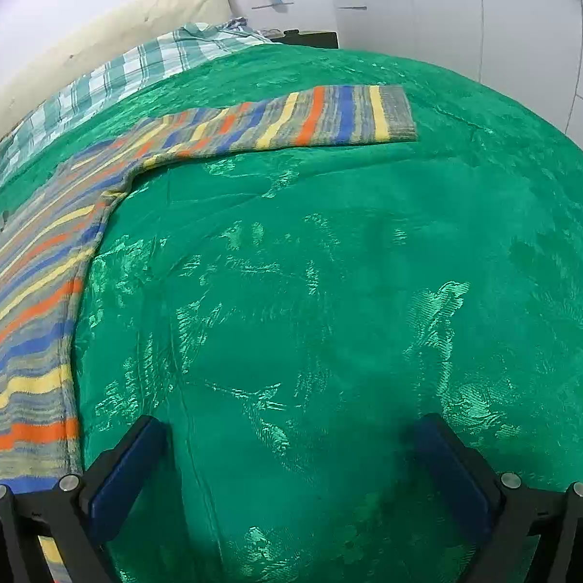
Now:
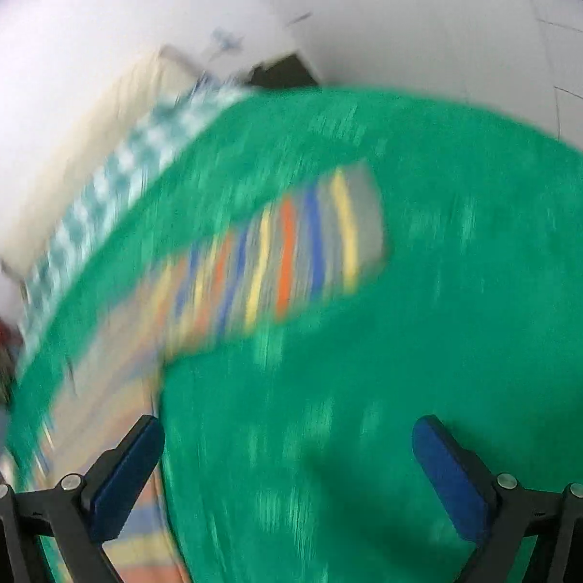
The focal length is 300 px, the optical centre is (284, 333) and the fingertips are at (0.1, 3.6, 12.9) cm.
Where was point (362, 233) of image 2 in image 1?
[395, 121]
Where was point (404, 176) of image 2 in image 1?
[433, 104]
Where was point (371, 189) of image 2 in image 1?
[405, 101]
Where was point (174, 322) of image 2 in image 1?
[160, 150]
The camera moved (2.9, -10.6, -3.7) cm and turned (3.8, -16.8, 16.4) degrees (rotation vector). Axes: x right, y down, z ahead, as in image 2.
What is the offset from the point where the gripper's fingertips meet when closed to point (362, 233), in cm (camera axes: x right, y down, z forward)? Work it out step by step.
In image 1: (395, 121)
Lens distortion: too large to triangulate
Estimated depth ~ 20.2 cm
Right of the camera ~ 5.7 cm
Down from the camera ~ -7.2 cm
From the fingertips = (right, down, depth) - fingertips = (5.7, -7.2, 20.2) - (0.1, 3.6, 12.9) = (5.6, -10.8, 7.3) cm
Between the fingers? no
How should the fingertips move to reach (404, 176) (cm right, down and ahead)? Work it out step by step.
In image 1: (433, 104)
Lens distortion: too large to triangulate
Estimated depth ~ 20.0 cm
Right of the camera ~ 9.6 cm
Down from the camera ~ -12.4 cm
From the fingertips = (right, down, depth) - fingertips = (9.6, -12.4, 20.0) - (0.1, 3.6, 12.9) = (9.5, -16.0, 7.1) cm
Between the fingers? no
